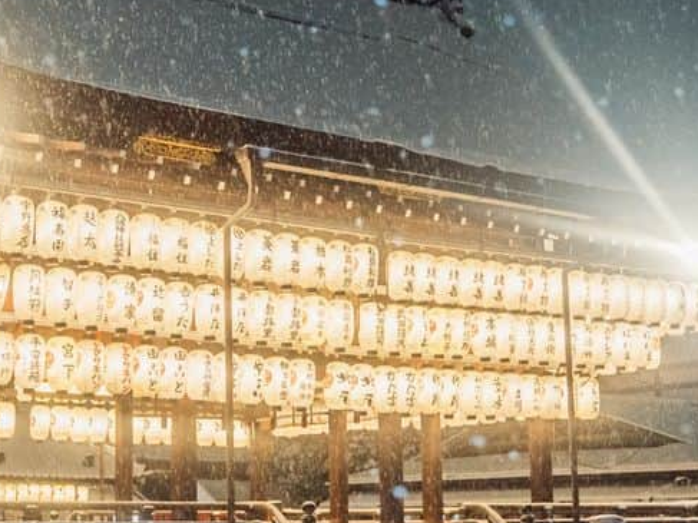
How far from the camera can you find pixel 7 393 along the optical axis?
16917 mm

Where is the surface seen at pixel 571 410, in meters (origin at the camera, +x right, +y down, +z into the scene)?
(2.91, 1.98, 17.32)

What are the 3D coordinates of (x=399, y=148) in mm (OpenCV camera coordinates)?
(752, -1737, 19872)

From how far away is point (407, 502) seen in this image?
3900 centimetres

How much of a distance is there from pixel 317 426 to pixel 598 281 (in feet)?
20.5

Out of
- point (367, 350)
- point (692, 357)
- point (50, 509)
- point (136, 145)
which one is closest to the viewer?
point (50, 509)

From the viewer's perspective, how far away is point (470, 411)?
20570mm

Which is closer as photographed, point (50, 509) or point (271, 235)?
point (50, 509)

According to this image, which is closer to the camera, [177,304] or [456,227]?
[177,304]

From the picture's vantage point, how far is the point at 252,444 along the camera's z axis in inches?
933

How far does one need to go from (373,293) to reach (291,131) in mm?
2701

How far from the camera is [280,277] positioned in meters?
17.5

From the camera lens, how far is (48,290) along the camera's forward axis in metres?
15.3

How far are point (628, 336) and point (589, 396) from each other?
119 centimetres

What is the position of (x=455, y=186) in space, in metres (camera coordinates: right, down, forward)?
(1.49, -1.06, 18.59)

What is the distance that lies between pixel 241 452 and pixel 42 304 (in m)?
21.4

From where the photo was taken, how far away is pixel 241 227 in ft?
56.7

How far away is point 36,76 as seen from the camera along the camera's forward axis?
15.5 metres

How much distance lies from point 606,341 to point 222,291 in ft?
25.0

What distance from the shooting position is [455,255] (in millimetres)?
19906

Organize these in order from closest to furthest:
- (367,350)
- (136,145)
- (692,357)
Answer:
(136,145), (367,350), (692,357)

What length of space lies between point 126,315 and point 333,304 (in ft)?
11.4

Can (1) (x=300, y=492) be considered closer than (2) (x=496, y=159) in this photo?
No
